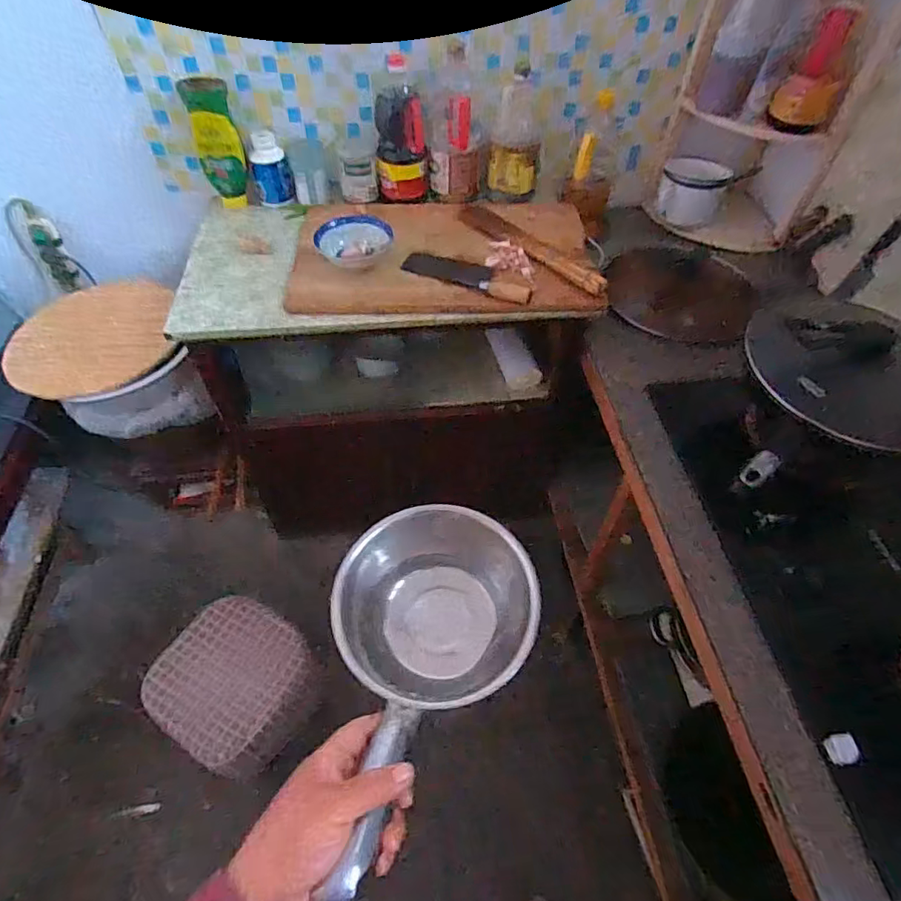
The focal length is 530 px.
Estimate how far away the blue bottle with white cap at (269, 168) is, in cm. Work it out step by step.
Edges: (260, 130), (279, 207)
True size ≈ 16.8 cm
Size in pixels = sqrt((279 - 260)^2 + (207 - 130)^2) = 79 px
Distance = focal length * true size / size in pixels = 530 * 16.8 / 79 = 112.7 cm
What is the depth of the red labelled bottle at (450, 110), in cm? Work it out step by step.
Edges: (451, 36), (459, 204)
True size ≈ 34.0 cm
Size in pixels = sqrt((459 - 451)^2 + (204 - 36)^2) = 168 px
Distance = focal length * true size / size in pixels = 530 * 34.0 / 168 = 107.3 cm
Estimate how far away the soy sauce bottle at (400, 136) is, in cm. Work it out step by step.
Edges: (396, 52), (404, 202)
True size ≈ 30.8 cm
Size in pixels = sqrt((404 - 396)^2 + (202 - 52)^2) = 150 px
Distance = focal length * true size / size in pixels = 530 * 30.8 / 150 = 108.8 cm
